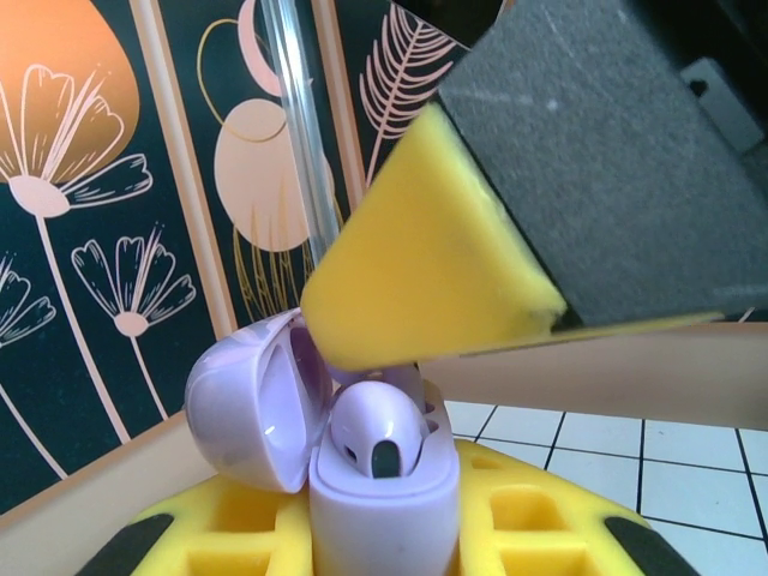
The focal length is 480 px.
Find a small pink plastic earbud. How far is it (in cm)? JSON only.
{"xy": [379, 431], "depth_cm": 6.4}
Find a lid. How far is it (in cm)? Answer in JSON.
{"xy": [259, 389], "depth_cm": 6.8}
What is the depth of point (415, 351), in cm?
7.0
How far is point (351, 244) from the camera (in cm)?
7.4
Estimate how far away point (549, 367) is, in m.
0.749
